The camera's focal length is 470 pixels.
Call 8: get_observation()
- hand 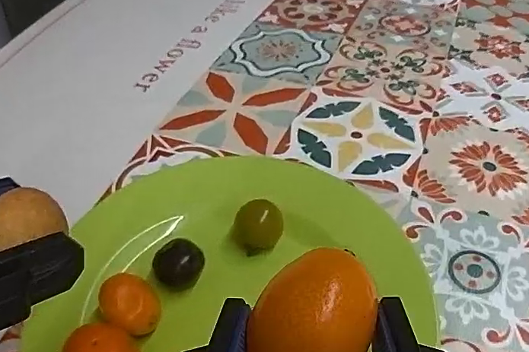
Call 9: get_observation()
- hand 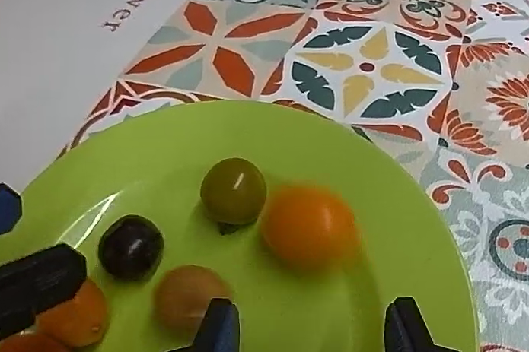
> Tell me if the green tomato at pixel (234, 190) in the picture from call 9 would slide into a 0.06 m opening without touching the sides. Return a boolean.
True
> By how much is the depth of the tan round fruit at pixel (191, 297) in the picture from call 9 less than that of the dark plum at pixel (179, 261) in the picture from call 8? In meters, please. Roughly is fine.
0.07 m
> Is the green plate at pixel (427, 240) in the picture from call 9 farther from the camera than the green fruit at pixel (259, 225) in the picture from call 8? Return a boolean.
False
